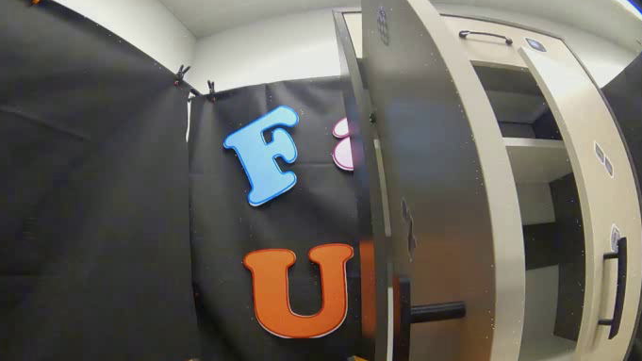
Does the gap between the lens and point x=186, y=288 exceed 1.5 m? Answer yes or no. no
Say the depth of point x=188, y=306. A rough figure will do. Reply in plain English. Its depth is about 0.72 m.
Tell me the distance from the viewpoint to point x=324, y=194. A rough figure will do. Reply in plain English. That's 0.91 m.
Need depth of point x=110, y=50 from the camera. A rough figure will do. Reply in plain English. 0.60 m.
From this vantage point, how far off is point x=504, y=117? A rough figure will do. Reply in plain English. Close to 0.61 m.
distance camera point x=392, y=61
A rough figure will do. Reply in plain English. I'd estimate 0.24 m.
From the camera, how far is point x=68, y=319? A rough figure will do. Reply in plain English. It's roughly 0.37 m from the lens.
